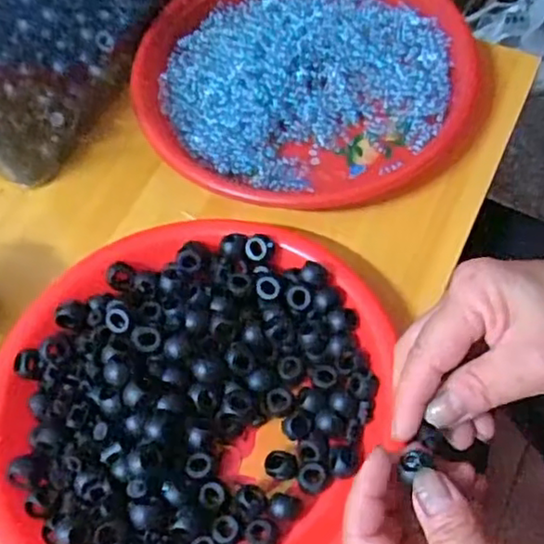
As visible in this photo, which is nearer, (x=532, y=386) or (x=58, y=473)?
(x=532, y=386)

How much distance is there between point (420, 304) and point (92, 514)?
0.722 ft

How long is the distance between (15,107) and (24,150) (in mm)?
32

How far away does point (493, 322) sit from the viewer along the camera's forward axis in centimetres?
26.1

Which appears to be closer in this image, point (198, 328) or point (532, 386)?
point (532, 386)

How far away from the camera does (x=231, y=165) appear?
45.7cm

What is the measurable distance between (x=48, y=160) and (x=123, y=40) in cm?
10.4

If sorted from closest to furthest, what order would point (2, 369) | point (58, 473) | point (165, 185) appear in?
point (58, 473), point (2, 369), point (165, 185)

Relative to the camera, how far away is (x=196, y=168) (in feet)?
1.467

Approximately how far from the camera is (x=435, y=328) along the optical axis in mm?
269

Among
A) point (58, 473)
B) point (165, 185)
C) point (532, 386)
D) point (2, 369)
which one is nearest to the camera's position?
point (532, 386)

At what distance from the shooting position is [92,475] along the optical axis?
1.125 ft

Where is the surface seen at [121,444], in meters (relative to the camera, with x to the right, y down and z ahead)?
(-0.078, 0.091, 0.347)

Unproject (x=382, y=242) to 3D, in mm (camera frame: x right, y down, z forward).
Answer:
(73, -19, 424)

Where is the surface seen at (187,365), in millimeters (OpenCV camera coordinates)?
(-45, 52, 363)

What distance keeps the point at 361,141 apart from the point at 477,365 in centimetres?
23.6

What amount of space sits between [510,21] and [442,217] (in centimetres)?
76.2

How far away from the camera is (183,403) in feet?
1.170

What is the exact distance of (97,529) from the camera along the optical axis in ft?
1.086

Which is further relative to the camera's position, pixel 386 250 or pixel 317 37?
pixel 317 37

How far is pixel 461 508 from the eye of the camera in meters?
0.256

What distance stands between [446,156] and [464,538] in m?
0.275

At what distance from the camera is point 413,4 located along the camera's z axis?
504 millimetres
